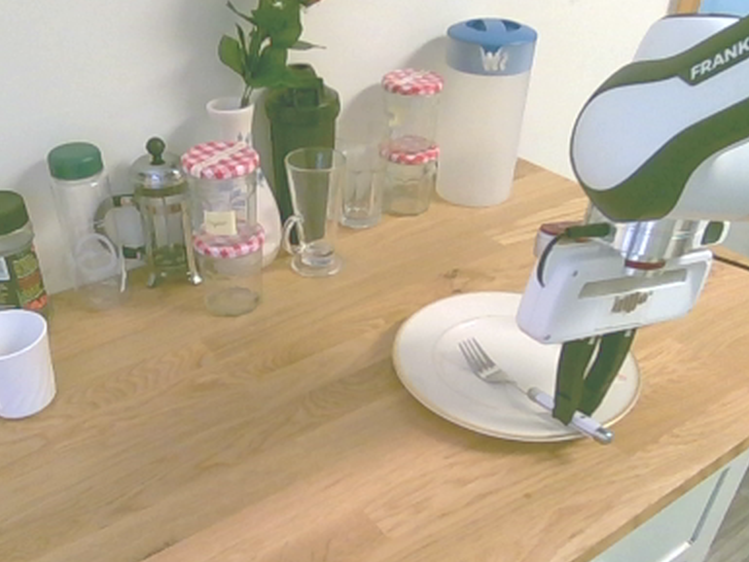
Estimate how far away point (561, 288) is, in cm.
59.9
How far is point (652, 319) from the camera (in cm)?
67.8
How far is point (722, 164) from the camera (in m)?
0.456
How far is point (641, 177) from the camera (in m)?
0.463
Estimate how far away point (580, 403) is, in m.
0.696
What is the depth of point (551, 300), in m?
0.601
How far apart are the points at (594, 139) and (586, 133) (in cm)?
1.0
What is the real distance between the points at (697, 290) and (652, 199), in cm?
26.4
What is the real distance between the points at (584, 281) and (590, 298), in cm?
1.9
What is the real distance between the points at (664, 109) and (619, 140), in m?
0.031
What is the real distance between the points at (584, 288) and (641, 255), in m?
0.049
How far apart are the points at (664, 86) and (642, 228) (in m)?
0.166
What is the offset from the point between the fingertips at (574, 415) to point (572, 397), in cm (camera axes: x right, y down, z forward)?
-1.1, -1.8, -2.6
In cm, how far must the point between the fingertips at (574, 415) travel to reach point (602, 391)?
3.4
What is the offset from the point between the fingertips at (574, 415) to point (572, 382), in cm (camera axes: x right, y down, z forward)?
-1.3, -3.3, -3.2
